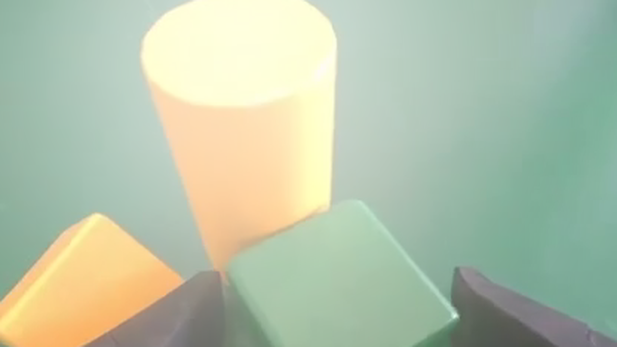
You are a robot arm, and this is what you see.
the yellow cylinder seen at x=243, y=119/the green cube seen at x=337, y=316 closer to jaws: the green cube
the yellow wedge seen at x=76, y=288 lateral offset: left 53 mm
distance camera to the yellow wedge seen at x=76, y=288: 92 mm
